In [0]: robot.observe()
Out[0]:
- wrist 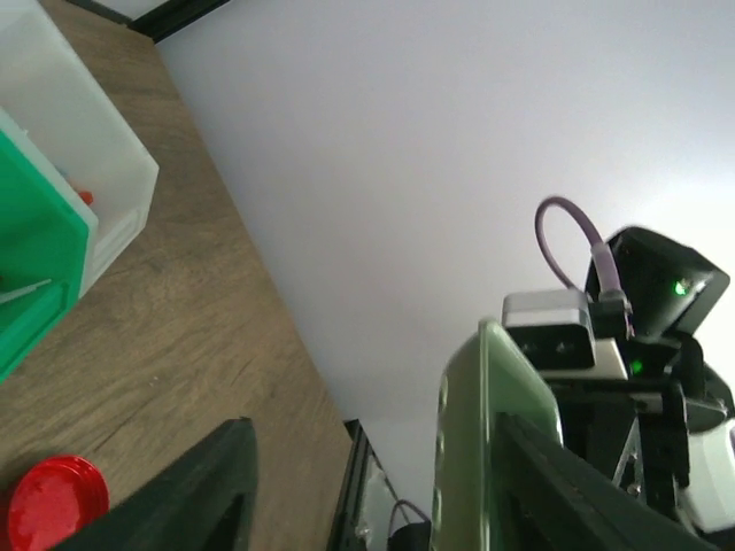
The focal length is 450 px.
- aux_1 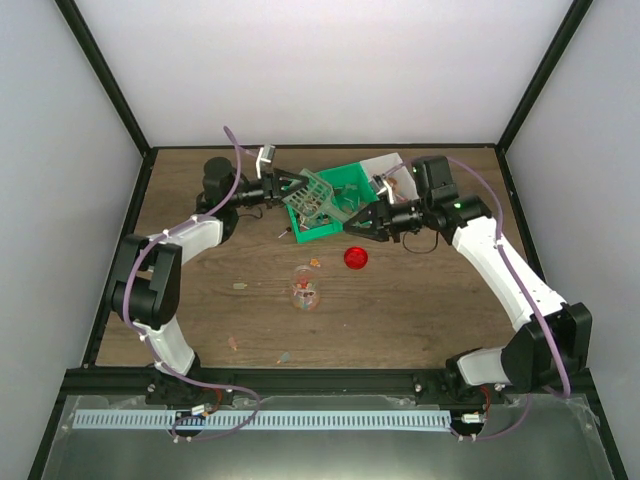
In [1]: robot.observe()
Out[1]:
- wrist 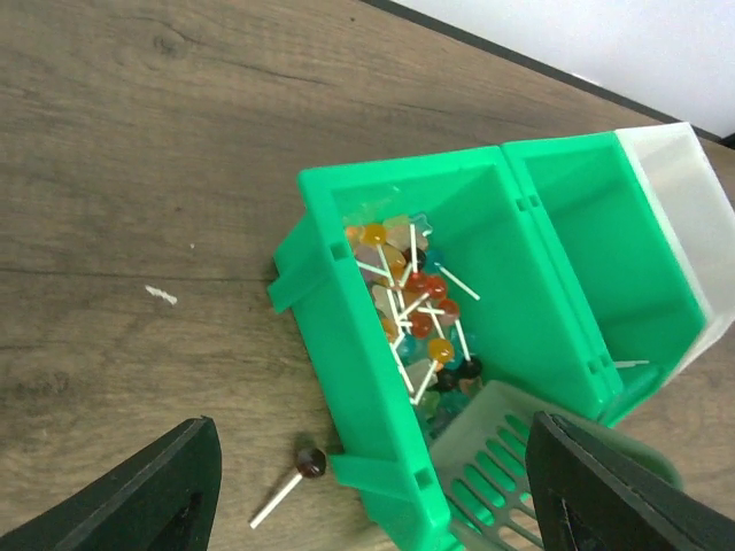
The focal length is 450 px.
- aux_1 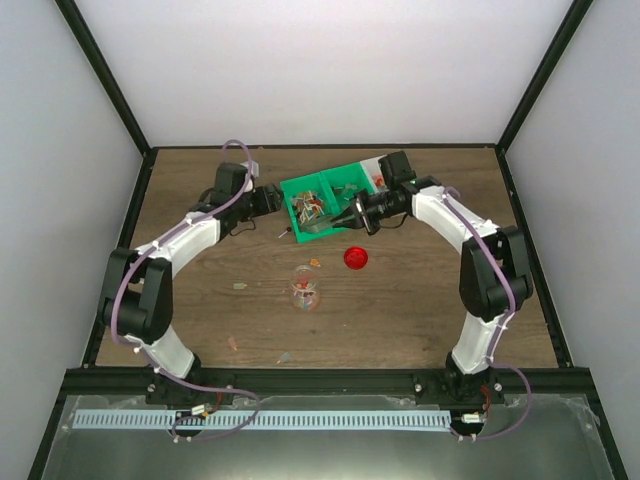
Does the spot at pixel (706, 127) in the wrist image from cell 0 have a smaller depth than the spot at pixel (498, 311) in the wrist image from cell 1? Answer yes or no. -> No
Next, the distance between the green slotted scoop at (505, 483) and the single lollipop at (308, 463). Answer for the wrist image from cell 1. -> Approx. 9.0 centimetres
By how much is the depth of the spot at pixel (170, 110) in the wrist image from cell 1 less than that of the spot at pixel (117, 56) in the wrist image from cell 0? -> 30.4 centimetres
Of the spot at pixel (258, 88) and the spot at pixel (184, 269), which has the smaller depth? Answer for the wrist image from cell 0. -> The spot at pixel (184, 269)
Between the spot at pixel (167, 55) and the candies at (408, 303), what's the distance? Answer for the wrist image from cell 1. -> Approx. 19.4 centimetres
